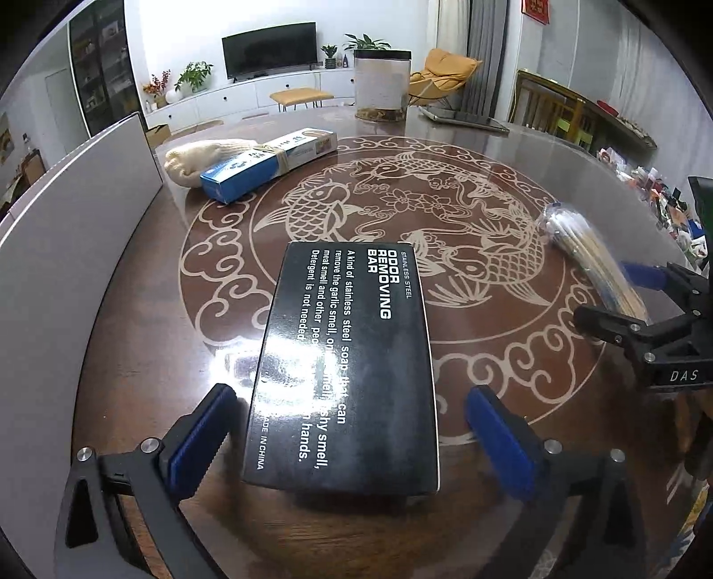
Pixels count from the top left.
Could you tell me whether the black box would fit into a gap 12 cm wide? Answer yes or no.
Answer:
yes
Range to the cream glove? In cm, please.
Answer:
17.8
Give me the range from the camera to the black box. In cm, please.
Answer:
9.1
